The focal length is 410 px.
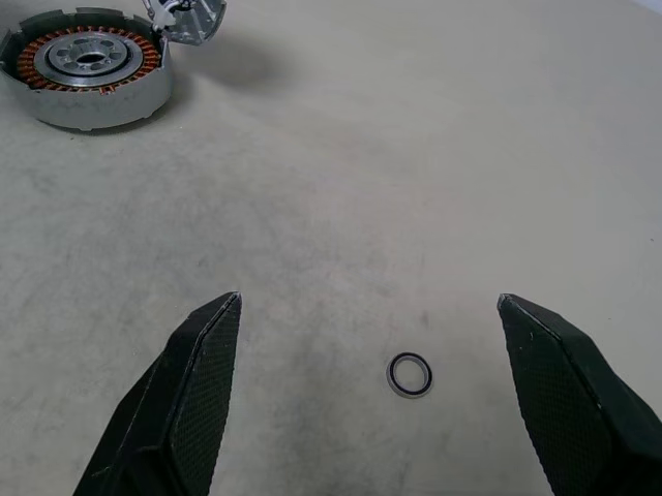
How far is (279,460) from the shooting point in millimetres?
141

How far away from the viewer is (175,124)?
231mm

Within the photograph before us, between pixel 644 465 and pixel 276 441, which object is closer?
pixel 644 465

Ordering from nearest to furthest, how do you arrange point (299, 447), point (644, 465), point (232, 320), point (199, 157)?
point (644, 465), point (232, 320), point (299, 447), point (199, 157)

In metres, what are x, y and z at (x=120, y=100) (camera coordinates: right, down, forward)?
(-0.108, -0.077, 0.213)

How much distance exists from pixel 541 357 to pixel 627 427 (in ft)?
0.072

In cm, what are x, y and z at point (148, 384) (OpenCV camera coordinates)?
(-3.0, 2.4, 6.9)

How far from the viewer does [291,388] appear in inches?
6.13

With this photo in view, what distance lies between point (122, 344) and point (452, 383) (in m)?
0.130

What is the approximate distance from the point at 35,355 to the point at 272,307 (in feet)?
0.291

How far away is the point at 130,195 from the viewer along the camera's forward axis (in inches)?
7.80

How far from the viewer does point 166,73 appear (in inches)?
9.07

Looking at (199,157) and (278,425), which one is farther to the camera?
(199,157)

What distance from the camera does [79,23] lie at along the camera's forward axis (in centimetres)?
24.3

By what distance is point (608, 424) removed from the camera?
0.206ft

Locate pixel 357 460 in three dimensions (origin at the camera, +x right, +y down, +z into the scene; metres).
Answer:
(0.011, 0.075, 0.144)

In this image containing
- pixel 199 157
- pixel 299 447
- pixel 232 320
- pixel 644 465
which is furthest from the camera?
pixel 199 157

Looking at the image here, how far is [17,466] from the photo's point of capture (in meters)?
0.129

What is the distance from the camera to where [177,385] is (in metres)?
0.069

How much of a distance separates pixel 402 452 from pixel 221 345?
0.305ft

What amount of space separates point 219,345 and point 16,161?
0.602 ft

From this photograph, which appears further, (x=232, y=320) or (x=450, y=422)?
(x=450, y=422)

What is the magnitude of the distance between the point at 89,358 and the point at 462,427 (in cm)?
14.2
